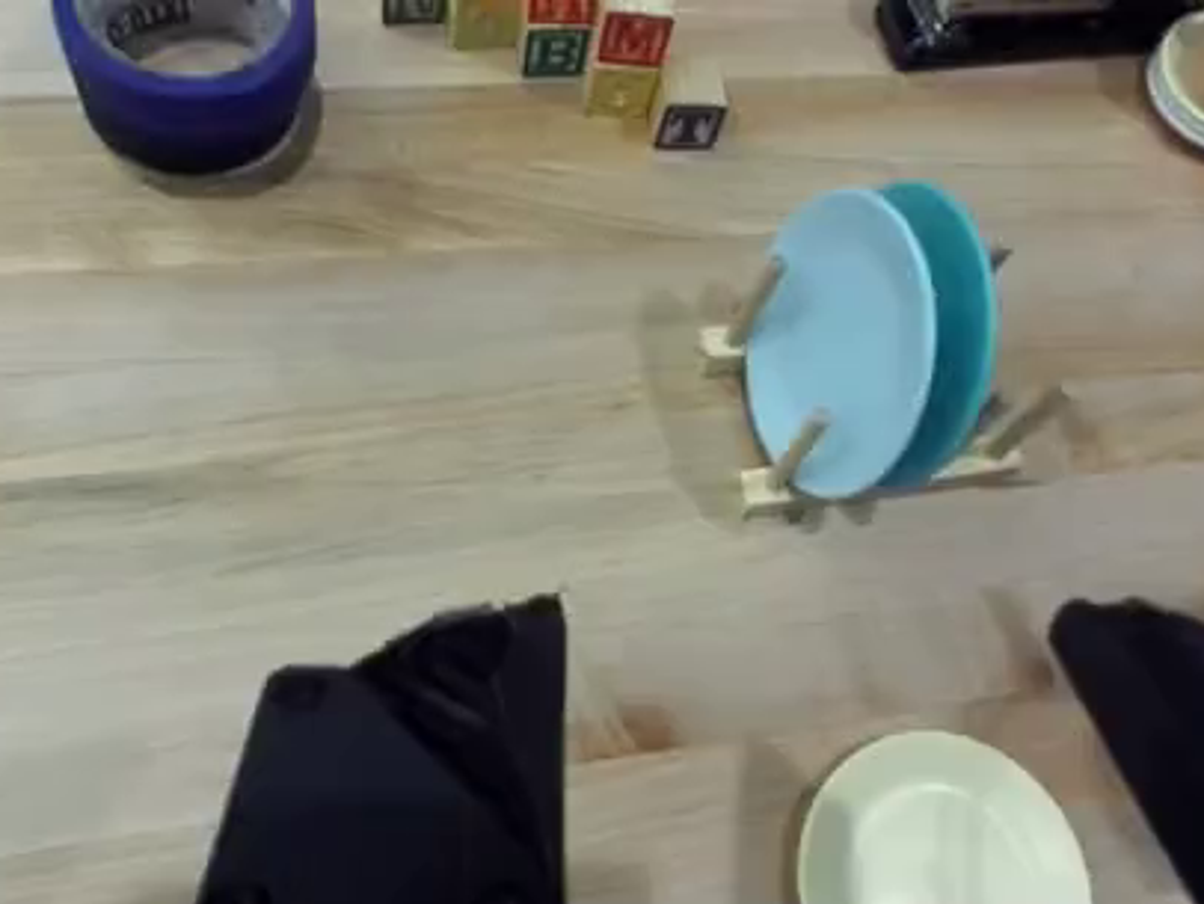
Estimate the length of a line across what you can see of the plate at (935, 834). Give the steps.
Actual size ≈ 11.1 cm
Opposite edges: (811, 812), (1084, 866)
Apparent size = √((1084 − 811)² + (866 − 812)²) = 278 px
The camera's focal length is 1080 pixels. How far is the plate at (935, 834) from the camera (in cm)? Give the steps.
Depth = focal length × actual size / apparent size = 1080 × 11.1 / 278 = 43.1 cm
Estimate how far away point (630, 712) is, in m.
0.415
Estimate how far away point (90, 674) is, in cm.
38.9
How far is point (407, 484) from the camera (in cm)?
43.4
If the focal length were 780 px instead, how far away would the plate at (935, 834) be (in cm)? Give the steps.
Depth = focal length × actual size / apparent size = 780 × 11.1 / 278 = 31.1 cm
